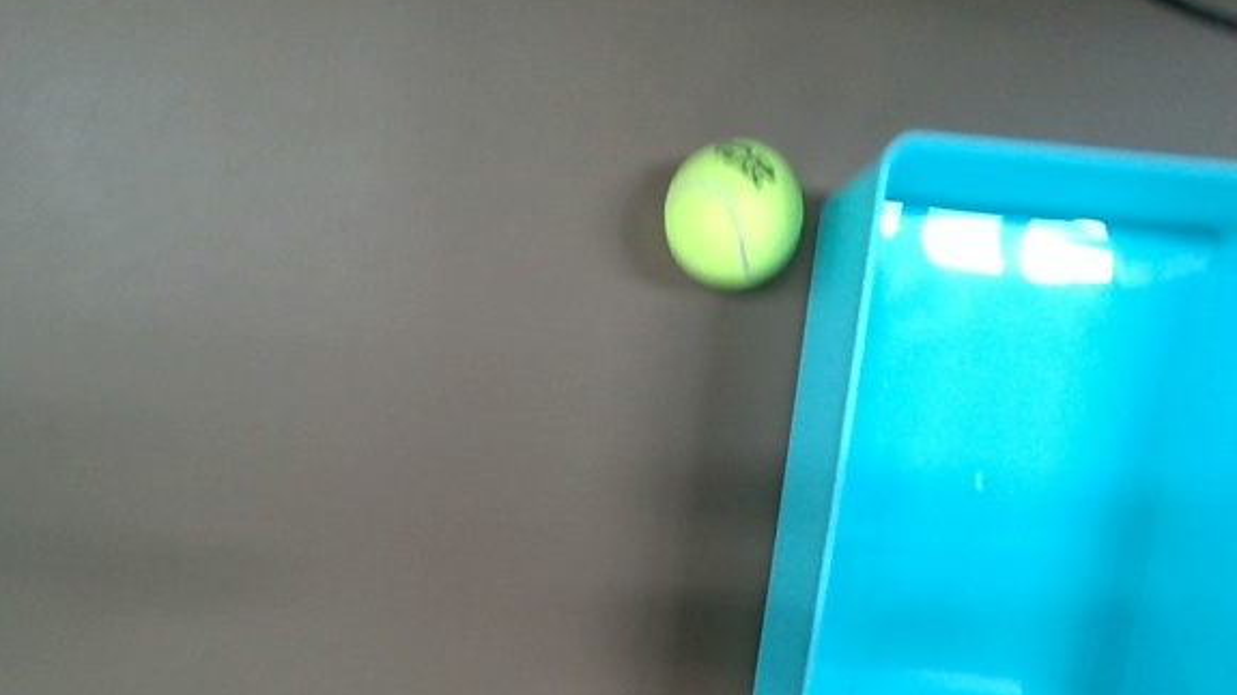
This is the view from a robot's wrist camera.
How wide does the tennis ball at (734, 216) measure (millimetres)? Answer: about 68 millimetres
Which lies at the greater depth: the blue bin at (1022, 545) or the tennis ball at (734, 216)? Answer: the blue bin
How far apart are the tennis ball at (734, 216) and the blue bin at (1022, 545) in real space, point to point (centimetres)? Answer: about 26.8 centimetres
